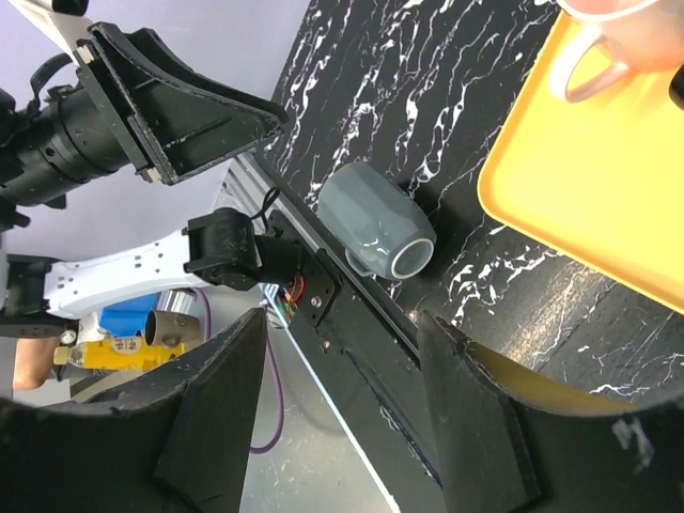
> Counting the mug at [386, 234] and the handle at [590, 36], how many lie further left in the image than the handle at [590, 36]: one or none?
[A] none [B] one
B
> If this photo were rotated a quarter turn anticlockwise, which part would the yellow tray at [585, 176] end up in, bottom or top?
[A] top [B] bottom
A
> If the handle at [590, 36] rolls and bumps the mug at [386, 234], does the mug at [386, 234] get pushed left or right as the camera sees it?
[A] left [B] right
A
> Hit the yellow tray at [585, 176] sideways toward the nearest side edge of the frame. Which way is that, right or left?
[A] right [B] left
A
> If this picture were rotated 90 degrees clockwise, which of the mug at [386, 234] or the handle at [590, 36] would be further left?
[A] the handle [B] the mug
B
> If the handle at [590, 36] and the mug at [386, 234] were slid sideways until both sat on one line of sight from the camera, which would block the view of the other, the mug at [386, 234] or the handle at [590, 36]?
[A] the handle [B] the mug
A
